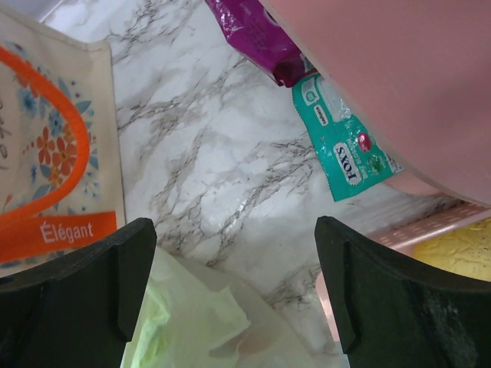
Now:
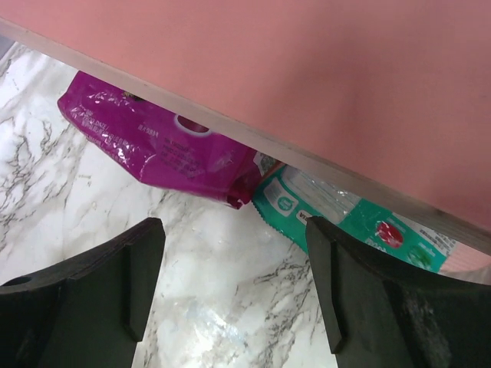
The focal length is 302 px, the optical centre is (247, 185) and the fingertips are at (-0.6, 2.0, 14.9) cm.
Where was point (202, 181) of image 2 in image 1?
[264, 55]
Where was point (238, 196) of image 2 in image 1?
[283, 77]
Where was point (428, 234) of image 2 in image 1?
[388, 152]
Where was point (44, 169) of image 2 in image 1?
[165, 11]
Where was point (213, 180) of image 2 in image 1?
[270, 56]
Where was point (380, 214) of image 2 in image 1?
[361, 127]
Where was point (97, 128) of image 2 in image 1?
out of view
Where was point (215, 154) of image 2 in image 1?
[278, 40]
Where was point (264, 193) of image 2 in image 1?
[301, 85]
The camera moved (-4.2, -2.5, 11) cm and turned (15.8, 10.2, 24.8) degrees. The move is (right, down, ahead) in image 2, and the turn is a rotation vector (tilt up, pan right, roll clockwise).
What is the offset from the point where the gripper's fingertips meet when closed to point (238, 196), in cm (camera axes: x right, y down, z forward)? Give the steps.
Match in image 1: (283, 77)
Lens distortion: small
With the camera's turn undone = (283, 77) rotated by (-15.8, -10.2, -24.8) degrees = (201, 168)
Disparity in x = 201 - 238 = -37 px
Pixels from centre = 201 - 247 = -46 px
Depth = (focal length * move right - pixels from centre * move ahead) / disparity = (302 * (-4.2) - (-46) * 11) / (-37) = (-1268.4 - (-506)) / (-37) = -762.4 / (-37) = 20.6 cm
Right of the camera = (x - centre x) * depth / focal length = (238 - 247) * 20.6 / 302 = -0.6 cm
Down from the camera = (y - centre y) * depth / focal length = (196 - 185) * 20.6 / 302 = 0.8 cm
Offset = (right, down, depth) - fingertips = (-0.6, 0.8, 20.6) - (-0.6, 2.0, 14.9) = (0.0, -1.2, 5.7) cm
Between the fingers? no
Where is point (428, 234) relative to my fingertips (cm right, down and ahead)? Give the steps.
Match in image 1: (388, 152)
Lens distortion: small
With the camera's turn undone = (388, 152) rotated by (-15.8, -10.2, -24.8) degrees = (319, 192)
Disparity in x = 319 - 428 = -109 px
Pixels from centre = 319 - 247 = 72 px
Depth = (focal length * move right - pixels from centre * move ahead) / disparity = (302 * (-4.2) - 72 * 11) / (-109) = (-1268.4 - 792) / (-109) = -2060.4 / (-109) = 18.9 cm
Right of the camera ~ 11.5 cm
Down from the camera ~ 3.1 cm
Offset = (right, down, depth) - fingertips = (11.5, 3.1, 18.9) - (-0.6, 2.0, 14.9) = (12.1, 1.1, 4.0) cm
Between the fingers? no
